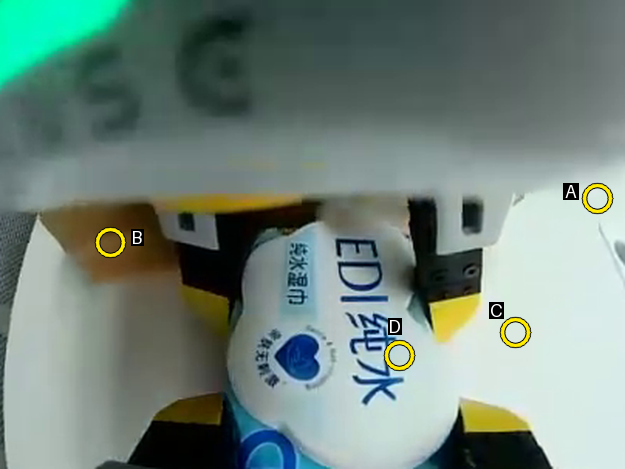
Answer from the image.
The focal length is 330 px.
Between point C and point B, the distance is 10.6 inches.
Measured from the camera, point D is 3.6 inches away.
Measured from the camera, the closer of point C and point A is point C.
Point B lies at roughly 6.4 inches from the camera.
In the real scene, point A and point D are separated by 16.0 inches, point to point.
